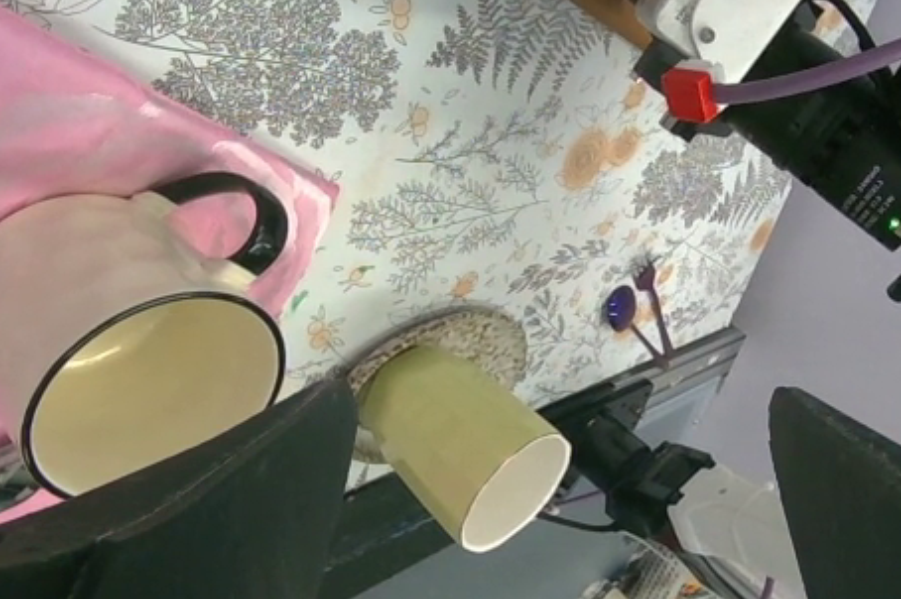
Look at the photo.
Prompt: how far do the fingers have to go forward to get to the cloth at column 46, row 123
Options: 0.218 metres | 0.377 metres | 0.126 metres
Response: 0.126 metres

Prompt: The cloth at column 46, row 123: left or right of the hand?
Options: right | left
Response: left

